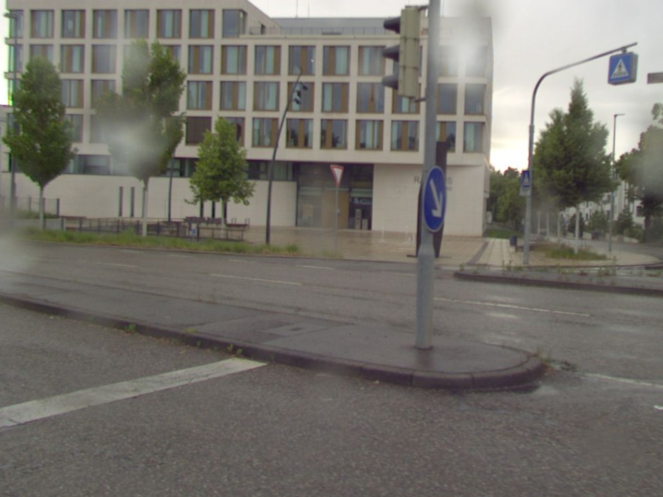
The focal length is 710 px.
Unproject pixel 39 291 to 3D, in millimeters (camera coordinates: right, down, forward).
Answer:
(-4386, 604, 11226)

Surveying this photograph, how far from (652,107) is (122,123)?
174 ft

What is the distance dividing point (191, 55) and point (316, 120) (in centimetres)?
1356

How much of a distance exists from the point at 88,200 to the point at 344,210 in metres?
24.5

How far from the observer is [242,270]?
1642cm

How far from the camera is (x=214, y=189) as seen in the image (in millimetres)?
42378

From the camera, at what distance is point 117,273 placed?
15761 millimetres

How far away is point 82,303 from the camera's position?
9.85m

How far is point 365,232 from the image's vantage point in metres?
65.9

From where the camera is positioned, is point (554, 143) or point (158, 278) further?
point (554, 143)

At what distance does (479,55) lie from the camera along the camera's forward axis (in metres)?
60.3

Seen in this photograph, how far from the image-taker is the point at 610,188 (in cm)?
2893

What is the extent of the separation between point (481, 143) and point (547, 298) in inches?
2072

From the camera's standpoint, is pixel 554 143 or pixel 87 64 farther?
pixel 87 64

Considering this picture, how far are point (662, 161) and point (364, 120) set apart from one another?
27687 millimetres

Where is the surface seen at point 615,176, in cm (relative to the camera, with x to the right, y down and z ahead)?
(1215, -295, 2919)

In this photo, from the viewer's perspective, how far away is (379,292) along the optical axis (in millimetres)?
11990

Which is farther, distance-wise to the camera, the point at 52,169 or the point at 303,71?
the point at 303,71

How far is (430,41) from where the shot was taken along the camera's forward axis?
6.32 metres

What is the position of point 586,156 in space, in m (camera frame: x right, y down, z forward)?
(10.72, -3.74, 28.74)

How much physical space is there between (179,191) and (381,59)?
74.0 ft

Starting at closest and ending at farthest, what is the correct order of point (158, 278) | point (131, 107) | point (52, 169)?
point (158, 278) → point (131, 107) → point (52, 169)

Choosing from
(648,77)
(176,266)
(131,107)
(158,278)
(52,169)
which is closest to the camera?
(648,77)
